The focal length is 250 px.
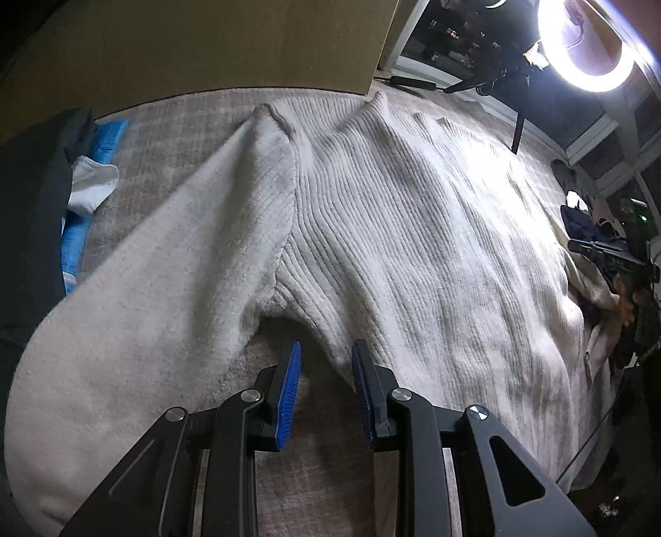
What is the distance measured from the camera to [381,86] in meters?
0.245

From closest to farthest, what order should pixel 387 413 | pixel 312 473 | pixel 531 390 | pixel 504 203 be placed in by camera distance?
pixel 387 413 < pixel 312 473 < pixel 531 390 < pixel 504 203

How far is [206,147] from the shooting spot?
0.154m

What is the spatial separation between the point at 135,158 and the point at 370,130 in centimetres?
19.5

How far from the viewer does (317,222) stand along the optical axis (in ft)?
0.484

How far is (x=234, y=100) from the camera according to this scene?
0.582 ft

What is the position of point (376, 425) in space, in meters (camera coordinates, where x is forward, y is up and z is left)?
(0.066, -0.045, -0.015)

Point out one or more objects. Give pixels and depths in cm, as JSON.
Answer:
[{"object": "sweater", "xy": [413, 231], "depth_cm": 16.5}]

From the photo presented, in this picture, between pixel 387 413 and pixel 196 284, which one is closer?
pixel 387 413

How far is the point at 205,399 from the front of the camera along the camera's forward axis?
107 mm

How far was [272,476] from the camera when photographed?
0.102m

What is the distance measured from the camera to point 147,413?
9.5cm

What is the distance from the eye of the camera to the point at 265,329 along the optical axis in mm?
128

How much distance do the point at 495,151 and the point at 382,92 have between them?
0.611 ft

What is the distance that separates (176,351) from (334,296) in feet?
0.293

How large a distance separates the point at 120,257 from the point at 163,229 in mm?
34

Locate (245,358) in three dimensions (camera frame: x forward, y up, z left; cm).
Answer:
(12.1, -4.1, 4.1)

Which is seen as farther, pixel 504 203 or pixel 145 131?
pixel 504 203
